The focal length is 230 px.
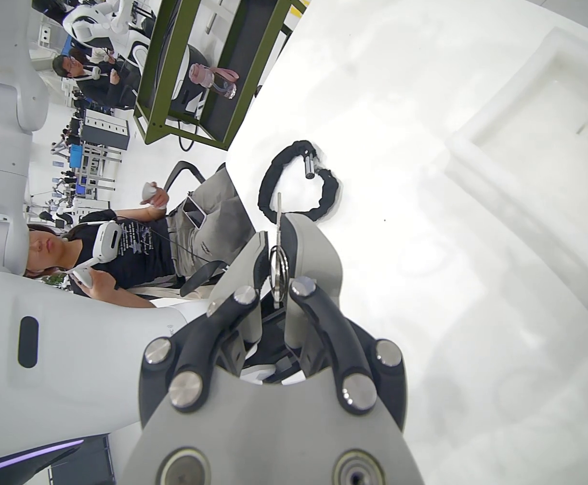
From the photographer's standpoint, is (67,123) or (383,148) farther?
(67,123)

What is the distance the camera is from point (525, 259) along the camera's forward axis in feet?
0.853

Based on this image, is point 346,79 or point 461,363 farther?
point 346,79

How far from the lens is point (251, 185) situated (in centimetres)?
62.3

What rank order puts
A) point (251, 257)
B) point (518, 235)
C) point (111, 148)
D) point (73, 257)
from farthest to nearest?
point (111, 148), point (73, 257), point (518, 235), point (251, 257)

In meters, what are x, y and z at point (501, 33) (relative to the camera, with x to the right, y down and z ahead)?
(0.271, -0.270, 0.263)

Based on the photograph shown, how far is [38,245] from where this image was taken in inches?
25.79

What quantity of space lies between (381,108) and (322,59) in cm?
20.1

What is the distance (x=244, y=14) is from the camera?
3.181 ft

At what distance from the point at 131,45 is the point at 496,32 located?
224.6 cm

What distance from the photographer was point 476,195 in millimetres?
293

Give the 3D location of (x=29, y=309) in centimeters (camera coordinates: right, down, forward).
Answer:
(-36.1, 9.4, 27.4)

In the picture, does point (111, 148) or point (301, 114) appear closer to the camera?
point (301, 114)

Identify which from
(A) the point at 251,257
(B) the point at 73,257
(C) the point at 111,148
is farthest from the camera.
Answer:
(C) the point at 111,148

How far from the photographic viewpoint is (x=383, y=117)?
37.8 cm

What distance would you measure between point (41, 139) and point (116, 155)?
1.337m

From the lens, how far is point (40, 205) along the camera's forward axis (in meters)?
4.003

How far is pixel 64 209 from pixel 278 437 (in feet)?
20.441

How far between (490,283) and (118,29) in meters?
2.332

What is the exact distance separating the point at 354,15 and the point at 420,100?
0.251m

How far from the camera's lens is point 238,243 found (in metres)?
0.855

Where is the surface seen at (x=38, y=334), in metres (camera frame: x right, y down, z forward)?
(-0.339, 0.123, 0.269)

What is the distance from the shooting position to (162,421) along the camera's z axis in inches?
2.07
